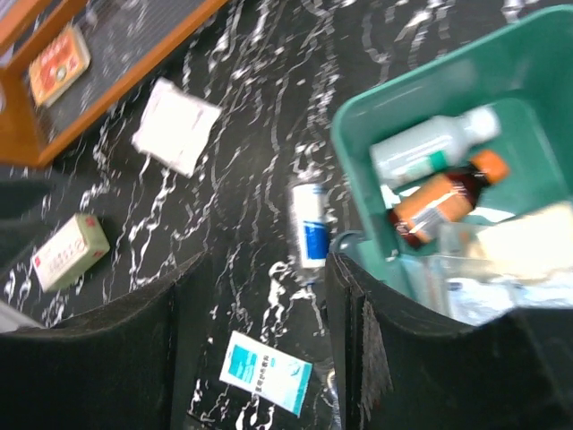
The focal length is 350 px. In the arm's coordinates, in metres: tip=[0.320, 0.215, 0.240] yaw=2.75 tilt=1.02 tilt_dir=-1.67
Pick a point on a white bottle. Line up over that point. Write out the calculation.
White bottle: at (436, 143)
Going straight down, the gripper lands at: (368, 250)
Error right in the image ≈ 0.066 m
Error up in the image ≈ 0.088 m
Image right, in the arm's axes = (cos(yaw), sin(yaw)) = (cos(2.75), sin(2.75)) = (-0.924, 0.382)
Image up, in the arm's axes = (-sin(yaw), cos(yaw)) = (-0.382, -0.924)
Move = error right * image right + error up * image up = 0.066 * (-0.924, 0.382) + 0.088 * (-0.382, -0.924) = (-0.095, -0.056) m
New position = tip + move = (0.320, 0.215) + (-0.095, -0.056) = (0.225, 0.159) m
Length of the move = sqrt((-0.095)^2 + (-0.056)^2) = 0.110 m
Already lined up (within 0.02 m)? 0.110 >= 0.02, so no
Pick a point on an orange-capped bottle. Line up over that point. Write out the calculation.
Orange-capped bottle: at (448, 196)
Going straight down, the gripper lands at: (368, 250)
Error right in the image ≈ 0.075 m
Error up in the image ≈ 0.045 m
Image right, in the arm's axes = (cos(yaw), sin(yaw)) = (cos(2.75), sin(2.75)) = (-0.924, 0.382)
Image up, in the arm's axes = (-sin(yaw), cos(yaw)) = (-0.382, -0.924)
Move = error right * image right + error up * image up = 0.075 * (-0.924, 0.382) + 0.045 * (-0.382, -0.924) = (-0.086, -0.013) m
New position = tip + move = (0.320, 0.215) + (-0.086, -0.013) = (0.234, 0.202) m
Length of the move = sqrt((-0.086)^2 + (-0.013)^2) = 0.087 m
Already lined up (within 0.02 m)? 0.087 >= 0.02, so no
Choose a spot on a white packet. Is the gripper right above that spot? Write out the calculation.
White packet: at (255, 367)
Going straight down, the gripper lands at: (368, 250)
Error right in the image ≈ -0.126 m
Error up in the image ≈ -0.130 m
Image right, in the arm's axes = (cos(yaw), sin(yaw)) = (cos(2.75), sin(2.75)) = (-0.924, 0.382)
Image up, in the arm's axes = (-sin(yaw), cos(yaw)) = (-0.382, -0.924)
Move = error right * image right + error up * image up = -0.126 * (-0.924, 0.382) + (-0.130) * (-0.382, -0.924) = (0.166, 0.072) m
New position = tip + move = (0.320, 0.215) + (0.166, 0.072) = (0.486, 0.287) m
Length of the move = sqrt(0.166^2 + 0.072^2) = 0.181 m
Lined up (within 0.02 m)? 0.181 >= 0.02, so no
